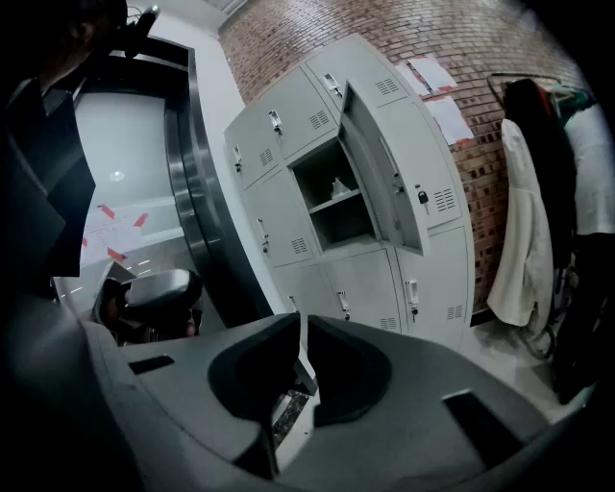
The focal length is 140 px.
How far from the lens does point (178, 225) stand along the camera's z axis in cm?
64.4

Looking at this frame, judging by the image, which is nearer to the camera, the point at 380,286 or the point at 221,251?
the point at 380,286

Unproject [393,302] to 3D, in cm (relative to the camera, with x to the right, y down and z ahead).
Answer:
(36.5, 24.1, 52.9)

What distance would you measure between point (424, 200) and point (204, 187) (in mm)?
880

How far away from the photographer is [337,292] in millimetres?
641

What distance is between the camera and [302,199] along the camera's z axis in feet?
2.020

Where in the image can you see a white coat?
(524, 241)

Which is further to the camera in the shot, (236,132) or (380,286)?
(236,132)

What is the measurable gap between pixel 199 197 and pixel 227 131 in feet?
1.488

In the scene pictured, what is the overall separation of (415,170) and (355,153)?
20.9 centimetres

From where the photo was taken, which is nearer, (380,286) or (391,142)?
(391,142)

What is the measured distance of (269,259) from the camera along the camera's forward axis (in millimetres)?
788

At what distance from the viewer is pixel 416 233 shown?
26.4 cm

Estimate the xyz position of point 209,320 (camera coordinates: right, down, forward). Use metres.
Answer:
(-0.531, 0.421, 0.665)

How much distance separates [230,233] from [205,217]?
0.632 ft

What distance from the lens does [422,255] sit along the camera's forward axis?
0.254 m

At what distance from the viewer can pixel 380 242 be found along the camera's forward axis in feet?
1.648

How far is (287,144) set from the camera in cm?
56.0
